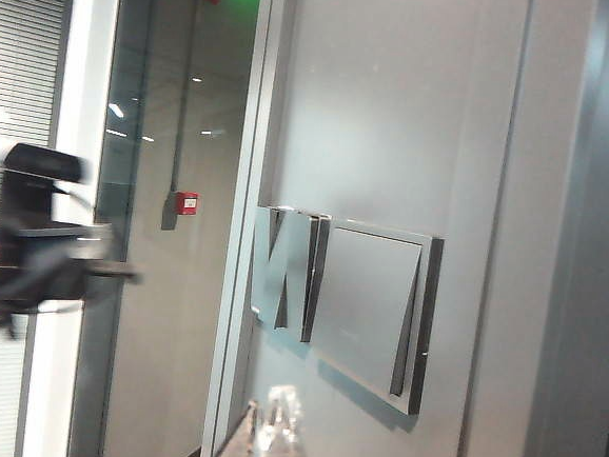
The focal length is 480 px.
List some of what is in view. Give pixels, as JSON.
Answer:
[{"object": "red alarm box", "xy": [185, 202]}]

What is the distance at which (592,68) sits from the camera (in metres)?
0.183

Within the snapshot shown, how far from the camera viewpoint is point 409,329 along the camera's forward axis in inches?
9.62

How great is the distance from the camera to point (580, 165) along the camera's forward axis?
0.613ft

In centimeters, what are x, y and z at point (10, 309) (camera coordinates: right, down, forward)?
(-22.1, 6.0, 36.5)

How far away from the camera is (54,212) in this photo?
413 mm

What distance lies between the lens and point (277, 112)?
42.4 centimetres

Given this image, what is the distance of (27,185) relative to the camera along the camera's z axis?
1.290ft

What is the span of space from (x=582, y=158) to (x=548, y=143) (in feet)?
0.045

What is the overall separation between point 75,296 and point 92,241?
5.7cm

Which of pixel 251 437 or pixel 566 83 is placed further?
pixel 566 83

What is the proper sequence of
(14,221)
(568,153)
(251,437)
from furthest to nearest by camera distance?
(14,221), (568,153), (251,437)

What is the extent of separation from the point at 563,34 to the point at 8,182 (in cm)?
39.0

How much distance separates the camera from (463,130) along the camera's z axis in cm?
23.6

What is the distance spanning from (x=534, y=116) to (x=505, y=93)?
22 mm

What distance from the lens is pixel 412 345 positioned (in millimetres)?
242

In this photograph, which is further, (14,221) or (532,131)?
(14,221)

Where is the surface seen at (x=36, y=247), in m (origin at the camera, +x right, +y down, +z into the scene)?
(-0.187, 0.014, 0.340)
